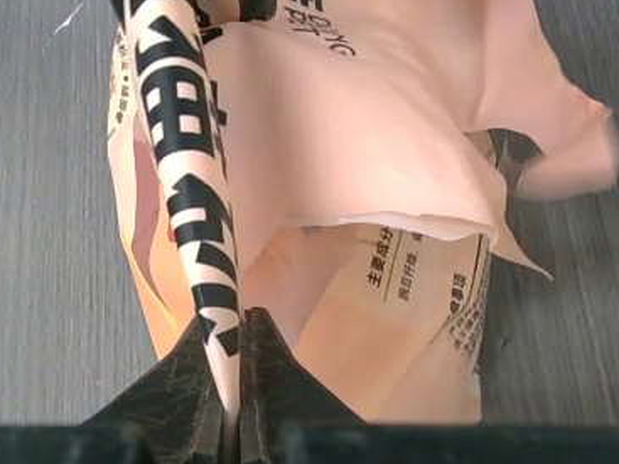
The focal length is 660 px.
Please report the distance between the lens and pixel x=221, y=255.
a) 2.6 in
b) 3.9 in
b) 3.9 in
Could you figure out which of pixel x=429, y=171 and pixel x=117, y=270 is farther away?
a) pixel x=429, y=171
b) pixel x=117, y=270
b) pixel x=117, y=270
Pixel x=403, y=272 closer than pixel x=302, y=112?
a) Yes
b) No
b) No
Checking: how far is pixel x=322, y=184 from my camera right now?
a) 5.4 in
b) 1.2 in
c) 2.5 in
a) 5.4 in
